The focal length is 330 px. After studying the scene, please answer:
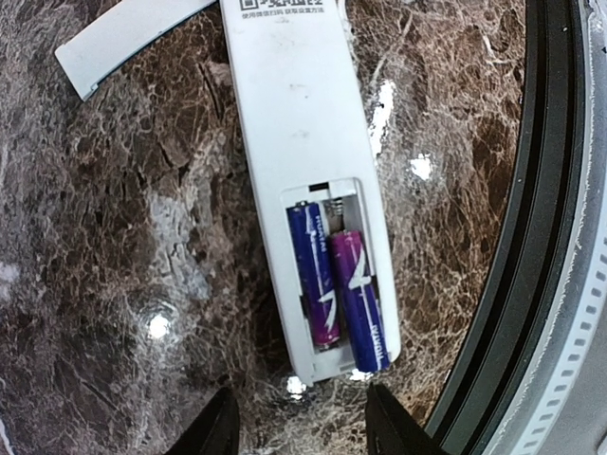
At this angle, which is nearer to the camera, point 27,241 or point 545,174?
point 27,241

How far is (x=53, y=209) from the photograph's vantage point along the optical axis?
0.310 ft

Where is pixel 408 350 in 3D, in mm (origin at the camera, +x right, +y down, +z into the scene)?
(46, 50, 122)

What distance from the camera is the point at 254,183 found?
3.42 inches

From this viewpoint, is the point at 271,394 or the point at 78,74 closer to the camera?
the point at 78,74

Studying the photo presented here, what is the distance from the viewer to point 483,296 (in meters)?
0.13

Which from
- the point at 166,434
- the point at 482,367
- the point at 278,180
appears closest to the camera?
the point at 278,180

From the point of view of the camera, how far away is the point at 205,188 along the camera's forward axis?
0.10m

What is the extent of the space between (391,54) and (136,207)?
109 mm

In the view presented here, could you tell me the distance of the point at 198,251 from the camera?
4.13 inches

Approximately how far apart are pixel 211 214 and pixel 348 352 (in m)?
0.06

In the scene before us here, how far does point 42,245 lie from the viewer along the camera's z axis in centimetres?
9.4

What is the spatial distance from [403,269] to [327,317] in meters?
0.04

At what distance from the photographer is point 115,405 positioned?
0.10 m

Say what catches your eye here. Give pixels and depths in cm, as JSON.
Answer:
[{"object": "white remote control", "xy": [294, 122], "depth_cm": 8.6}]

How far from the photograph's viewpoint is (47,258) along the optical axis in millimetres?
95

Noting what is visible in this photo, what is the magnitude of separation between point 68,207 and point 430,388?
0.16 m

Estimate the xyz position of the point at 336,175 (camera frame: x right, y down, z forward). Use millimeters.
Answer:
(11, -15, 89)
